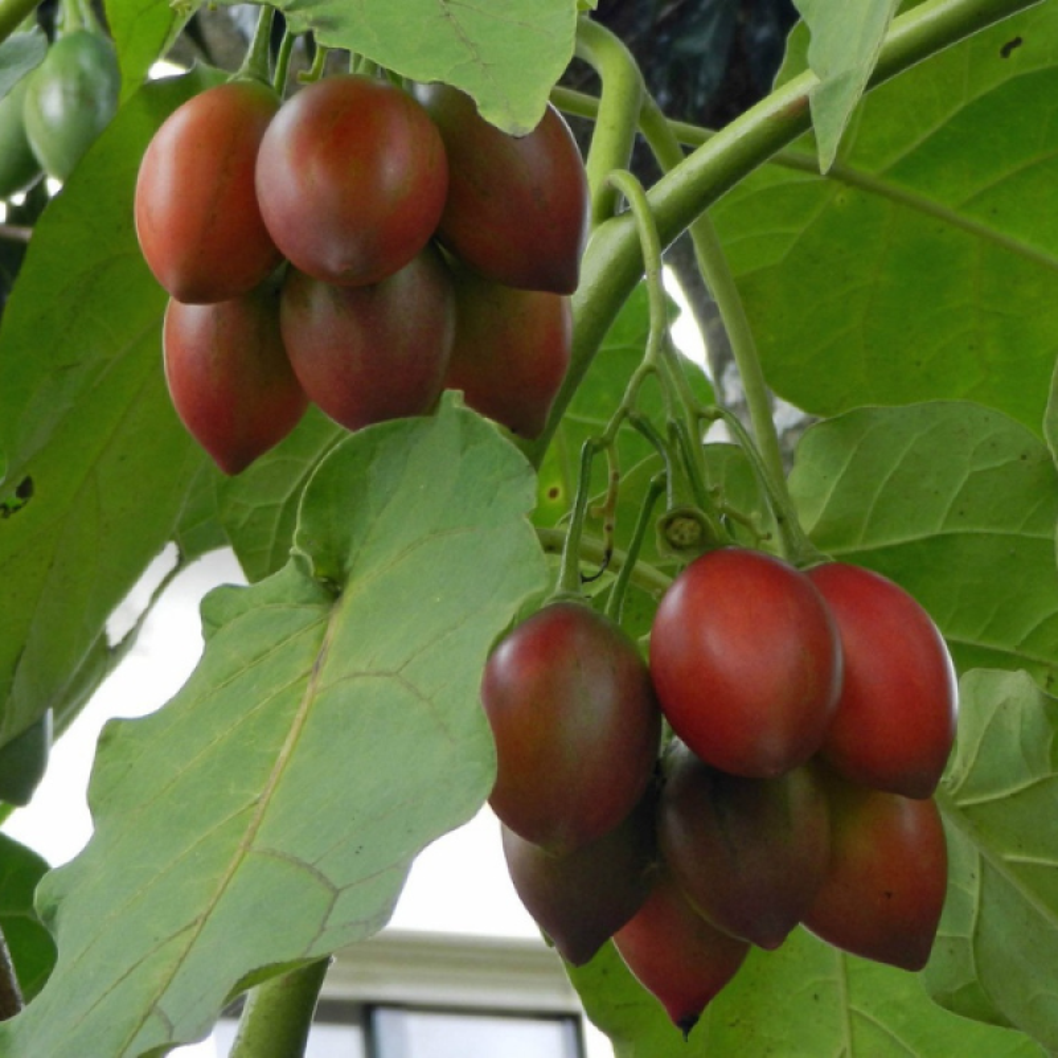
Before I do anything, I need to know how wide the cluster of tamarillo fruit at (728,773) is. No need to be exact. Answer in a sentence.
In reality, the cluster of tamarillo fruit at (728,773) is 12 cm wide.
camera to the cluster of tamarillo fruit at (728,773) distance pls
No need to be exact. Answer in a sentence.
The depth of the cluster of tamarillo fruit at (728,773) is 68 cm.
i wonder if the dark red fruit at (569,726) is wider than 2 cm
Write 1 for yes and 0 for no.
1
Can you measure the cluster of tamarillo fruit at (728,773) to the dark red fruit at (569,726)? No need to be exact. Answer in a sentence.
As the crow flies, the cluster of tamarillo fruit at (728,773) to the dark red fruit at (569,726) is 5 cm.
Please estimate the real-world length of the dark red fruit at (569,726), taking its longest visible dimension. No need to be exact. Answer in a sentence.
End to end, the dark red fruit at (569,726) spans about 6 cm.
